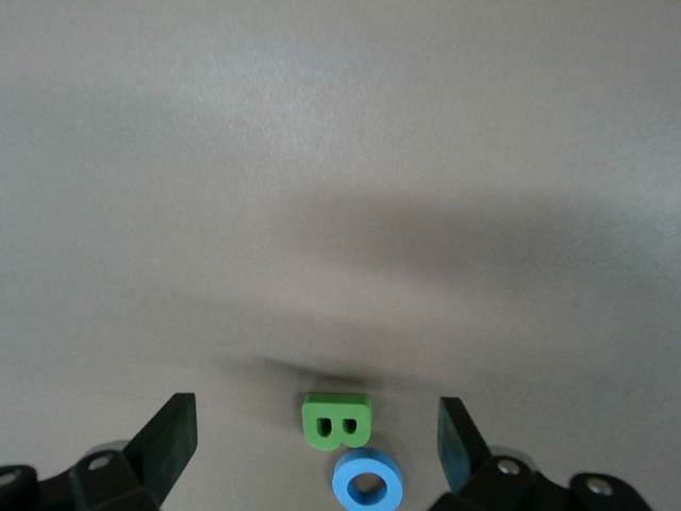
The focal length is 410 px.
1. Between the point at (98, 46) and the point at (448, 244), what's the distance in m? Format: JSON
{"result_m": 0.168}
2. What's the camera depth reading for the point at (448, 244) in m? Format: JSON
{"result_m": 0.171}
3. Estimate the true distance between the point at (272, 101) and the point at (393, 348). Give it in m. Format: JSON
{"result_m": 0.117}
4. In this picture, how far from the camera is the point at (206, 135) in m? Format: JSON
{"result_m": 0.174}
5. Depth reading at the point at (613, 171) in m? Format: JSON
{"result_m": 0.157}
6. If I'm looking through this camera, how far away is the point at (393, 348) in m? Format: JSON
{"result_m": 0.183}
7. What's the distance from my viewpoint to the point at (98, 46) in m? Format: JSON
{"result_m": 0.172}
8. The point at (399, 100) is how far from the camera in m? Format: JSON
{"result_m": 0.161}
